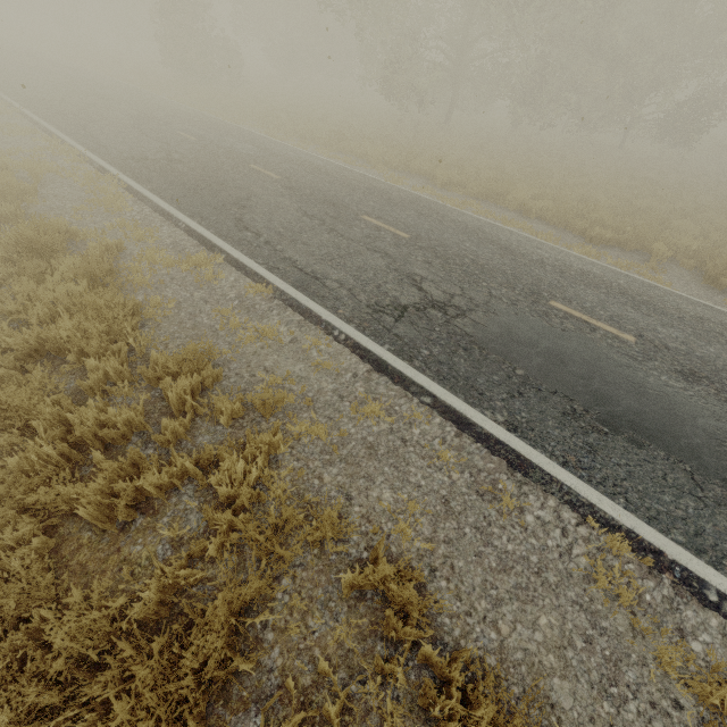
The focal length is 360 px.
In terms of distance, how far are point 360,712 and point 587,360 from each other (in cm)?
526

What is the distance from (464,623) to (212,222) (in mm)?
8394

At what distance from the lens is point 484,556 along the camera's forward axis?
3.41 meters

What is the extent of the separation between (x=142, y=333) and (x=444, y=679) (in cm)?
508

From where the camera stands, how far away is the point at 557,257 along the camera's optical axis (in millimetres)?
8953

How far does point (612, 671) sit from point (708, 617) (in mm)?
1162

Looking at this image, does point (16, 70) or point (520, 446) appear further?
point (16, 70)

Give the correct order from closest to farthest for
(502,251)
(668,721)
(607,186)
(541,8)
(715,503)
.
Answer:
(668,721), (715,503), (502,251), (607,186), (541,8)

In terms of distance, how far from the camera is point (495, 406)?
471 centimetres

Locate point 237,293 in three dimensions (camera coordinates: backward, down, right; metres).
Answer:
(-6.28, -1.21, -2.17)

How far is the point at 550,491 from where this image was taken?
13.0ft

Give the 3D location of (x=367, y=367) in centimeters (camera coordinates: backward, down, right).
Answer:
(-518, 6, 6)

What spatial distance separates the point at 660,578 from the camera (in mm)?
3414

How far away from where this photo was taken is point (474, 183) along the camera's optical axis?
13.2m

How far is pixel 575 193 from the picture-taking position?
1497 centimetres

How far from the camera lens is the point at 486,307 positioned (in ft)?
21.3

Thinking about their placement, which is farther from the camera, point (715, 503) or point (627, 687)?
point (715, 503)

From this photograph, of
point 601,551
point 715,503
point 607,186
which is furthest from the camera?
point 607,186

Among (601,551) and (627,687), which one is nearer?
(627,687)

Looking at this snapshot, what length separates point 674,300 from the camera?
7.89 metres

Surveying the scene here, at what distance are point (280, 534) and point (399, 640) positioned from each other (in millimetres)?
1289
